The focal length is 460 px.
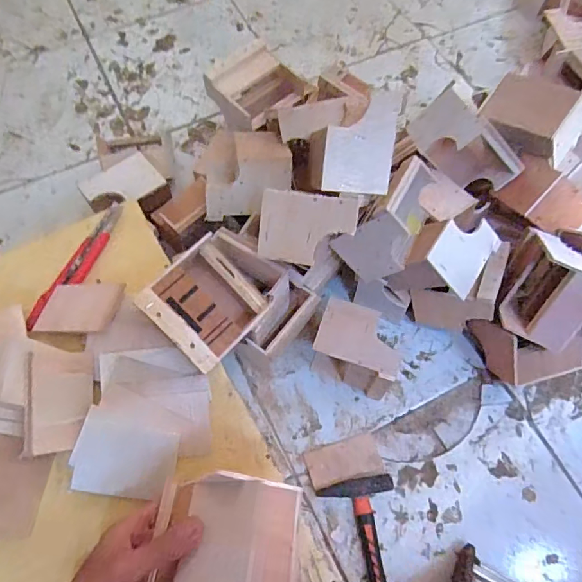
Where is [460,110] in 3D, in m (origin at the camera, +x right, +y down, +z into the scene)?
(0.205, -0.217, 0.552)

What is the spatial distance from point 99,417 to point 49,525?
0.107 m

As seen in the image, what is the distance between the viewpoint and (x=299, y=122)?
1.795ft

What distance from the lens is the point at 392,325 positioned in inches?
25.93

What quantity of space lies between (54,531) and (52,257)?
0.293m

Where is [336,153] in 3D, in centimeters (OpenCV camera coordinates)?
(4.6, -14.1, 47.0)

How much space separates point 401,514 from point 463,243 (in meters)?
0.333

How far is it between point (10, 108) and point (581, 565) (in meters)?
1.101

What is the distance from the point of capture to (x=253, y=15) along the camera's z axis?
0.935 meters

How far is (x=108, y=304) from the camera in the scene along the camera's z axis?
1.601 ft

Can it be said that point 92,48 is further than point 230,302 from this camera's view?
Yes

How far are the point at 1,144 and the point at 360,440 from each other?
770mm

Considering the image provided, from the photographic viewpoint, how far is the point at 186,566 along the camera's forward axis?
32.4 centimetres

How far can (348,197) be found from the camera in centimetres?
45.6

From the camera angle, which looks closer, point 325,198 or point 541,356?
point 325,198

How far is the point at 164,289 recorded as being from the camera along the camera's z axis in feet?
1.444

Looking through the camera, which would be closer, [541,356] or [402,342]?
[541,356]

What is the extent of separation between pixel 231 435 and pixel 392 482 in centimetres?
23.0

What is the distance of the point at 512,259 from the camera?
582mm

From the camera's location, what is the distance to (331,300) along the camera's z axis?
0.565m

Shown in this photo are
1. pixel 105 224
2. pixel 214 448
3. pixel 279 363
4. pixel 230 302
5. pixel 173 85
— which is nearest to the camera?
pixel 214 448

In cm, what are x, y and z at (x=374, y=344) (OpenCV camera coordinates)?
(9.9, 6.3, 54.2)

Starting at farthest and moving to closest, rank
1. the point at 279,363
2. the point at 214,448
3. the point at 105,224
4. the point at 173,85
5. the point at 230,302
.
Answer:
1. the point at 173,85
2. the point at 279,363
3. the point at 105,224
4. the point at 230,302
5. the point at 214,448
